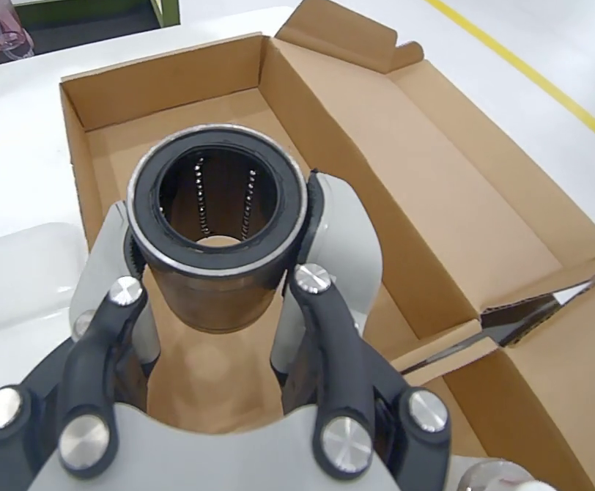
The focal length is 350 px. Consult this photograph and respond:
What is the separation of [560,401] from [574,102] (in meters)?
1.83

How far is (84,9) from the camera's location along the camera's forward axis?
2.234 ft

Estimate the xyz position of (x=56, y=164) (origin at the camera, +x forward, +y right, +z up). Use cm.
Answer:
(30.9, -24.3, 7.9)

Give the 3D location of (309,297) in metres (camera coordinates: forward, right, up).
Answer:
(0.089, 0.002, -0.013)

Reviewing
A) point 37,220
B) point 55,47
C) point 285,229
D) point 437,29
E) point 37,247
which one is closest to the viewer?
point 285,229

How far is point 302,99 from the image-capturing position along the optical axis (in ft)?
1.05

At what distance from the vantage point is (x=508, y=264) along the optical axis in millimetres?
289

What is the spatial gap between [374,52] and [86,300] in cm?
45.4

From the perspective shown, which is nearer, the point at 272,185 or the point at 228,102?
the point at 272,185

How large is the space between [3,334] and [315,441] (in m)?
0.29

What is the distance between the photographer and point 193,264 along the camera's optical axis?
0.09m

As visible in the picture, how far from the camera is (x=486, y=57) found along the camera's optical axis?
5.330 feet

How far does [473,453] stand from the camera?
10.34 inches

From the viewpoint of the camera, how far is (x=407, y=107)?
0.42 m

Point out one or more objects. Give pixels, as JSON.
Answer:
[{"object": "black bearing", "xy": [212, 206]}]

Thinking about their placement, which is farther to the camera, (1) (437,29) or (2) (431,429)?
(1) (437,29)

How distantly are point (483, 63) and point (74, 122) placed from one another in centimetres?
180.8

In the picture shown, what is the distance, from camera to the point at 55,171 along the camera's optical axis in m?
0.30
